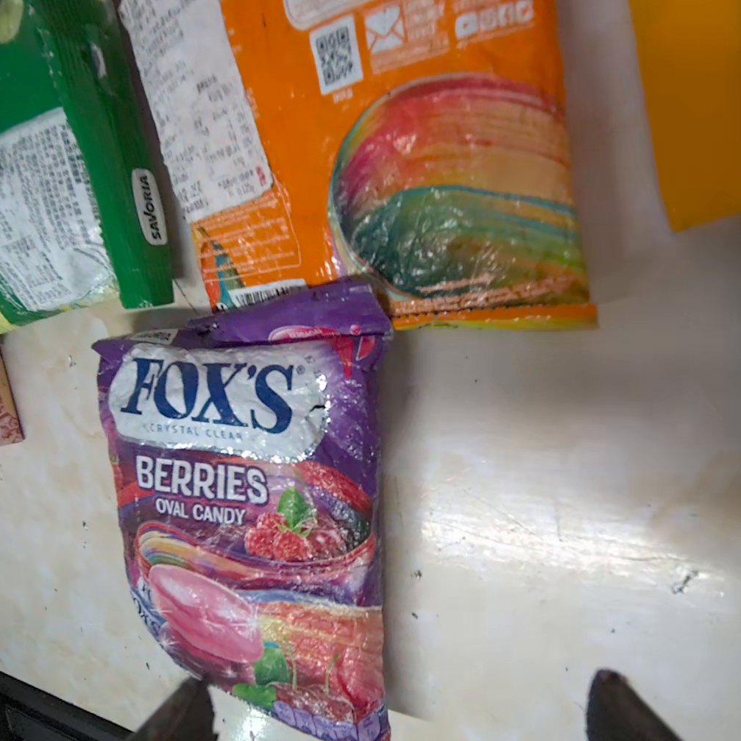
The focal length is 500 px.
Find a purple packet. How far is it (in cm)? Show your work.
Position in the image: (238, 402)
Endpoints: (242, 311), (251, 703)
Span in pixels = sqrt((251 - 242)**2 + (703 - 311)**2) = 392 px
True span ~ 13.1 cm
Distance from the camera = focal length * true span / span in pixels = 500 * 13.1 / 392 = 16.7 cm
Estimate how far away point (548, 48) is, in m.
0.11
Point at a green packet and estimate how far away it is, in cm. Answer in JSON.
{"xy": [12, 84], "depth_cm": 16.7}
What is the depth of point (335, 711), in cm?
16.7
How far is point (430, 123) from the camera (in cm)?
11.3
